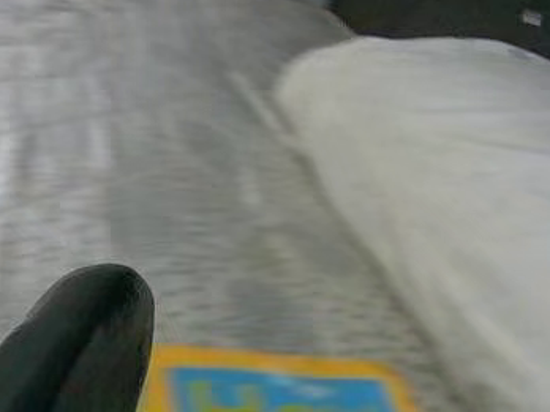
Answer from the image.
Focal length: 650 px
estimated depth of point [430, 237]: 17 inches
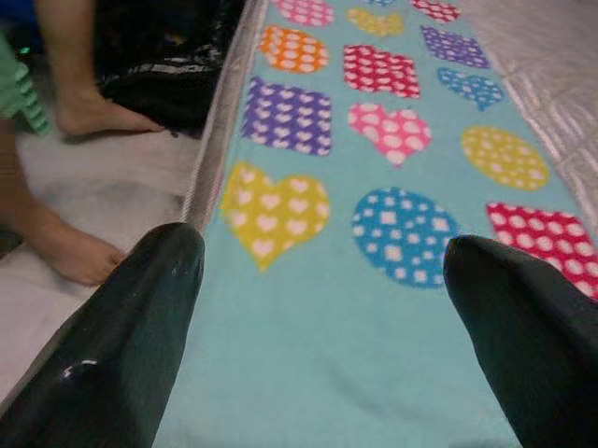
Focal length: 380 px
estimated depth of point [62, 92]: 33 inches
